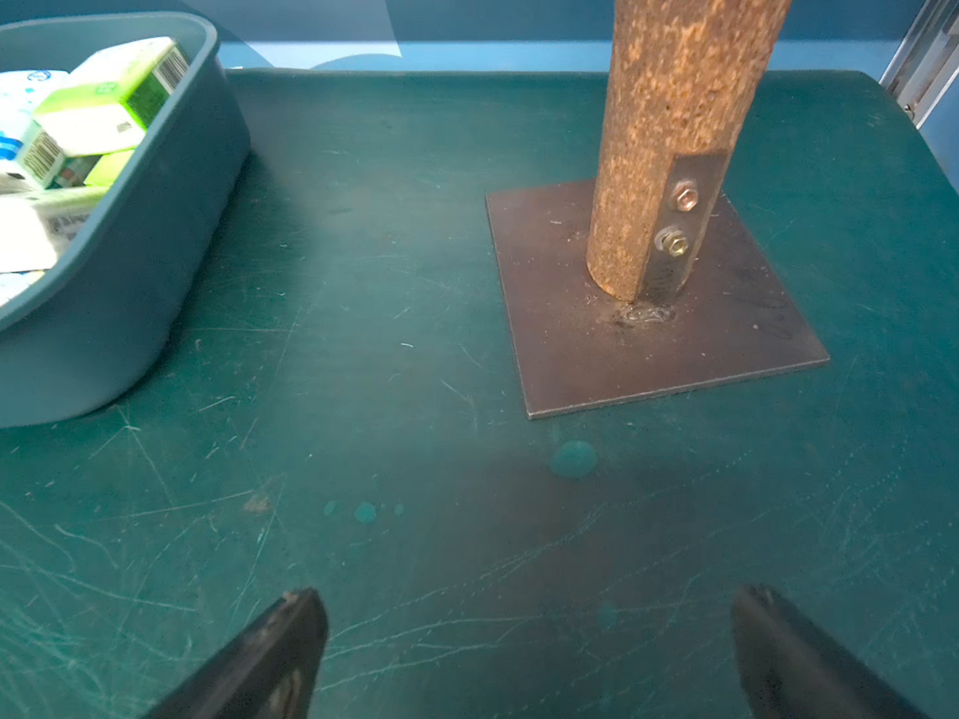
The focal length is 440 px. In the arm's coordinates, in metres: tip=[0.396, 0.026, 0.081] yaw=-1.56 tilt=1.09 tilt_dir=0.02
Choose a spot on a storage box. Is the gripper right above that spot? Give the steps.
Storage box: pixel (61, 349)
Spot straight below the gripper: (521, 659)
Error right in the image ≈ -0.183 m
Error up in the image ≈ 0.092 m
Image right, in the arm's axes = (cos(yaw), sin(yaw)) = (cos(-1.56), sin(-1.56)) = (0.011, -1.000)
Image up, in the arm's axes = (-sin(yaw), cos(yaw)) = (1.000, 0.011)
Move = error right × image right + error up × image up = -0.183 × (0.011, -1.000) + 0.092 × (1.000, 0.011) = (0.090, 0.184) m
Target = tip + move = (0.396, 0.026) + (0.090, 0.184) = (0.486, 0.210) m
Length of the move = √(0.090² + 0.184²) = 0.205 m
Lined up (within 0.02 m)? 0.205 ≥ 0.02, so no
